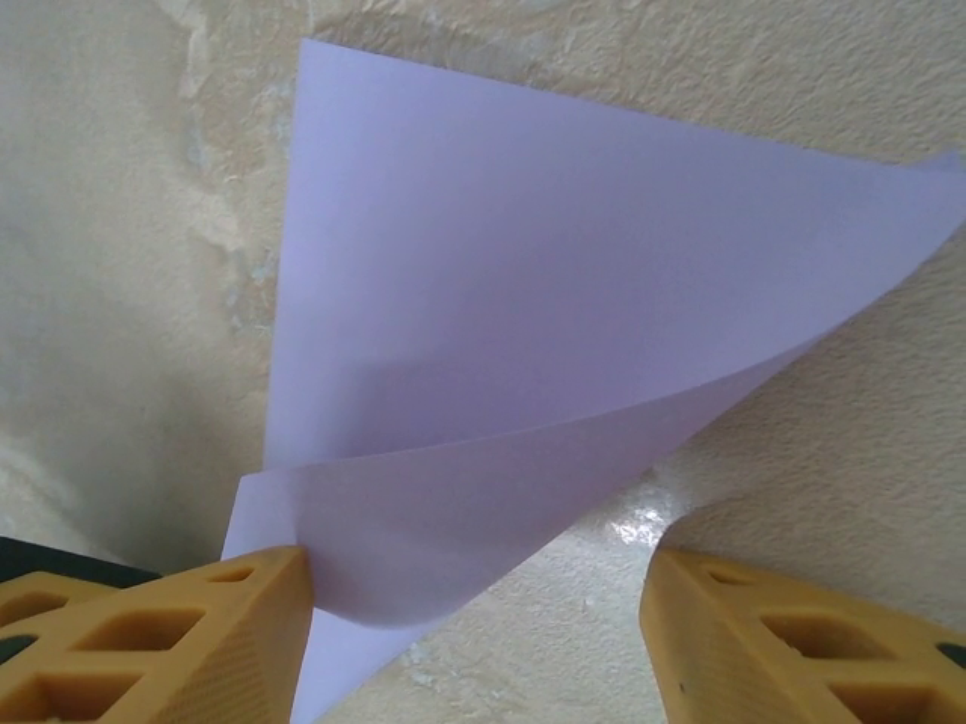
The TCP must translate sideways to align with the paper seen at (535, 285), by seven millimetres right.
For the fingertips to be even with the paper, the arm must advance twelve millimetres.
